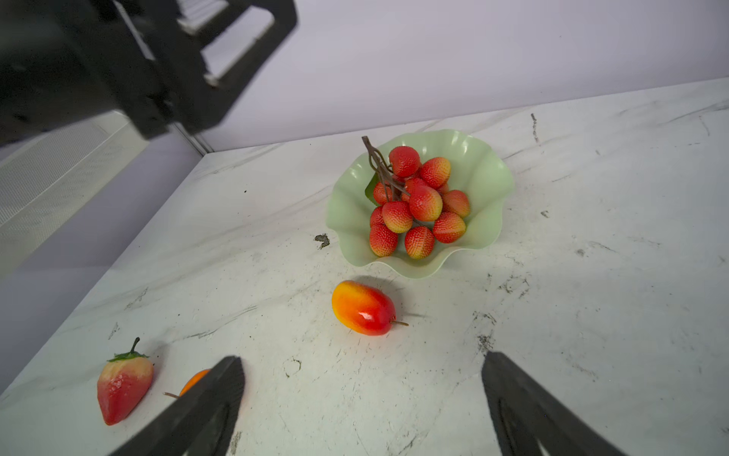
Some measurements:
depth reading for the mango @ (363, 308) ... 268 mm
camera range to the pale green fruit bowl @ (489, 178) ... 308 mm
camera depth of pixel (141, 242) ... 589 mm
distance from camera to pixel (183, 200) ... 642 mm
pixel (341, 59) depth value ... 497 mm
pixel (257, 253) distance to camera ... 436 mm
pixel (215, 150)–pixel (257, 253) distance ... 535 mm
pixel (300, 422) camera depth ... 264 mm
